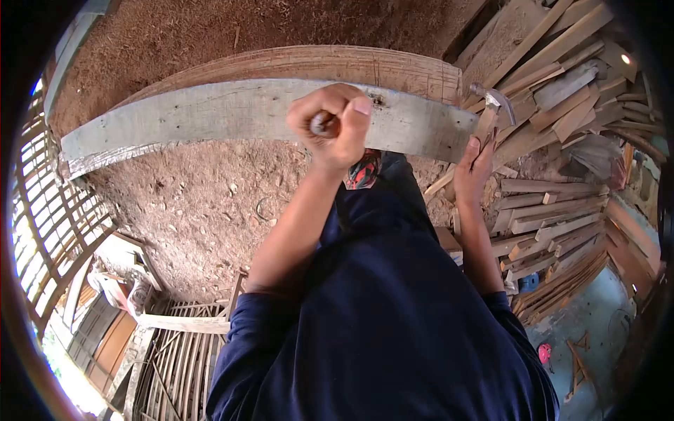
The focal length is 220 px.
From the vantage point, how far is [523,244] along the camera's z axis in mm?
1415

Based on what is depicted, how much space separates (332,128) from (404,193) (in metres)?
0.359

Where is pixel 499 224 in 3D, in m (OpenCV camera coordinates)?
(1.379, 0.123, 1.569)

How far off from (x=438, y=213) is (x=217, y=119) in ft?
5.119

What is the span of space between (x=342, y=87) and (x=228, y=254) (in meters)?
1.790

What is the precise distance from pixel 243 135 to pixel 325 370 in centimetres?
38.0

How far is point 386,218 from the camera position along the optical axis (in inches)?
15.55

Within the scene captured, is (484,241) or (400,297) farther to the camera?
(484,241)

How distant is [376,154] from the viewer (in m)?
1.217

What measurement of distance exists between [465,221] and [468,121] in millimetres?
193

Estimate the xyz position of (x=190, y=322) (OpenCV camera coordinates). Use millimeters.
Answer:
(-1296, 942, 1286)

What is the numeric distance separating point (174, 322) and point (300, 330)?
193.9 cm

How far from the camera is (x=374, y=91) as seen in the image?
314 mm

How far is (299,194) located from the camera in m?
0.272

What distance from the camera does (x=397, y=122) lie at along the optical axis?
344mm

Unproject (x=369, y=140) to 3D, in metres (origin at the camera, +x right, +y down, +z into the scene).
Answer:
(0.043, -0.122, 0.362)

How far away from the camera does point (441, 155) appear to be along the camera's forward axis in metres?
0.381

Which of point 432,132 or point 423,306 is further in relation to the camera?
point 432,132

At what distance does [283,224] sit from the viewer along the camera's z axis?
0.938 feet

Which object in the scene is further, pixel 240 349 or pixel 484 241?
pixel 484 241

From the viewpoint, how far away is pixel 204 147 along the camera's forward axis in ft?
3.703
